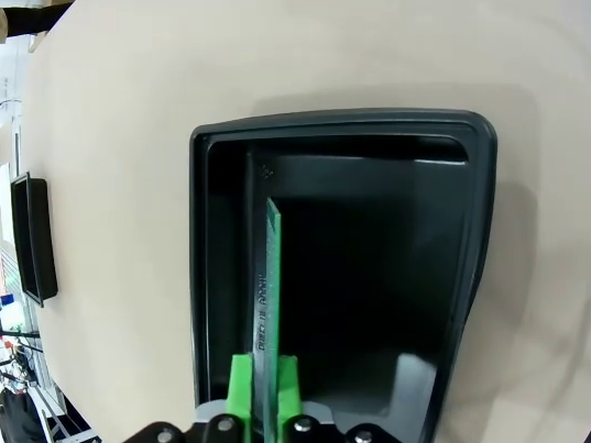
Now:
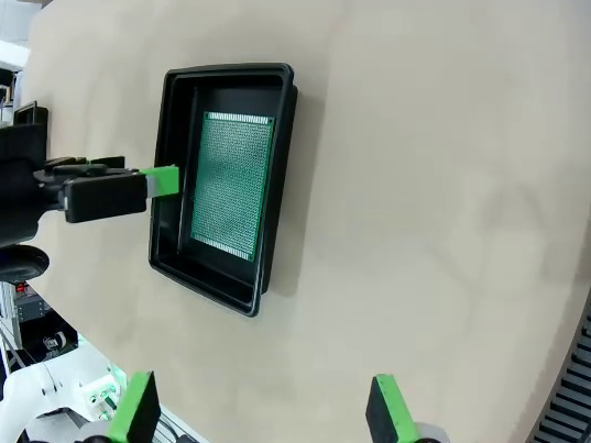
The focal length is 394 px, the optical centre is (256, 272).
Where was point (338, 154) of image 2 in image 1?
[565, 305]
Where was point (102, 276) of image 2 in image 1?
[136, 409]
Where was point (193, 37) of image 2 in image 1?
[230, 64]
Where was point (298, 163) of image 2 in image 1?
[480, 316]
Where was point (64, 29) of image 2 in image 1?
[54, 76]
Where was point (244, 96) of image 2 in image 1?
[350, 171]
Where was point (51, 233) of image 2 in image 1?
[69, 336]
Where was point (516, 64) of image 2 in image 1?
out of view
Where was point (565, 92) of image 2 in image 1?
out of view
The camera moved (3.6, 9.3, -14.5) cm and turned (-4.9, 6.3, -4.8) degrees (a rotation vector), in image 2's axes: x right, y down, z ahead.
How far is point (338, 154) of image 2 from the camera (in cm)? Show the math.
Match in image 1: (565, 305)
Lens distortion: too large to triangulate
Depth: about 26.2 cm
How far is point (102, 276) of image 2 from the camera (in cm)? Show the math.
Match in image 1: (136, 409)
Lens distortion: too large to triangulate
Depth: about 51.9 cm
